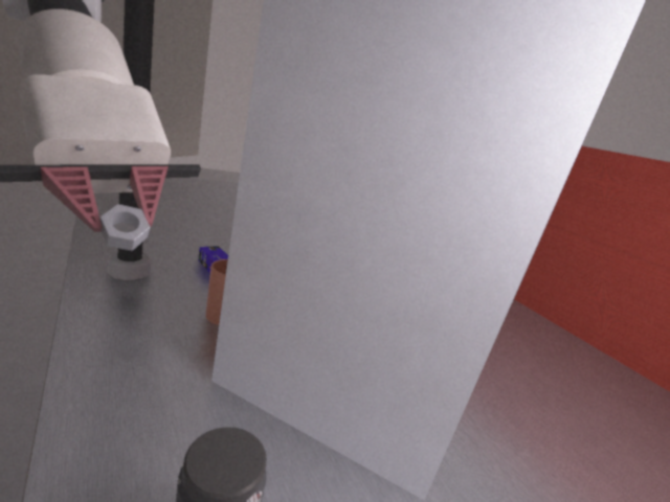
> In terms of distance to the camera, which is greater: the spot at (468, 36) or the nut at (124, 217)? Reply in plain English.
Given the spot at (468, 36) and the nut at (124, 217), the farther one from the lens is the spot at (468, 36).
> Determine whether the spot at (373, 454) is positioned farther from the camera than the spot at (454, 39). Reply YES or NO.
YES
> What's the spatial distance between the nut at (124, 217) and the spot at (345, 247) (cm)? Reply in plain English.
The nut at (124, 217) and the spot at (345, 247) sit about 21.3 cm from each other.
> How far from the camera would you say the spot at (454, 156) is (cm)? Reply in plain English.
The spot at (454, 156) lies at roughly 33.4 cm from the camera.
> What's the as-the-crow-flies distance from the spot at (655, 500) to the spot at (454, 39) (cm)? Reply in plain English.
The real-world distance between the spot at (655, 500) and the spot at (454, 39) is approximately 65.5 cm.
> Looking at this photo, what's the depth of the spot at (432, 336) (cm)? Reply in plain English.
The spot at (432, 336) lies at roughly 38.2 cm from the camera.
> So how far away from us is the spot at (345, 247) in this picture (cm)? Reply in plain English.
The distance between the lens and the spot at (345, 247) is 39.9 cm.
> What depth does the camera see the spot at (655, 500) at (cm)? Reply in plain English.
The spot at (655, 500) is at a depth of 51.3 cm.
